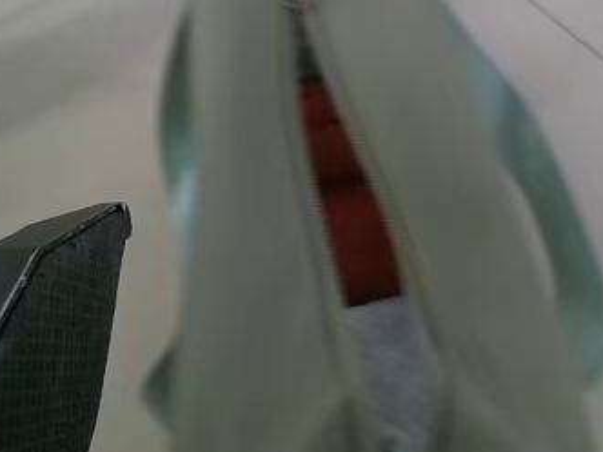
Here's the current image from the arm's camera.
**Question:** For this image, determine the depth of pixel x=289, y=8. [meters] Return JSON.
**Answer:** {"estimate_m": 0.226}

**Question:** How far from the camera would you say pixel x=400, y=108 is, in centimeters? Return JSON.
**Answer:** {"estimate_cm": 20.8}

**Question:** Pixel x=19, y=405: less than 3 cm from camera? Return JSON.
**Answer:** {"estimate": false}

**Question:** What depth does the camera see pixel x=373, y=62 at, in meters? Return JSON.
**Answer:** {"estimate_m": 0.216}

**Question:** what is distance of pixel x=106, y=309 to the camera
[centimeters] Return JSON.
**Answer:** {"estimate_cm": 9.2}

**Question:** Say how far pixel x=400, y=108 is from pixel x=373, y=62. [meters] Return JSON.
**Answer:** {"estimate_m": 0.019}

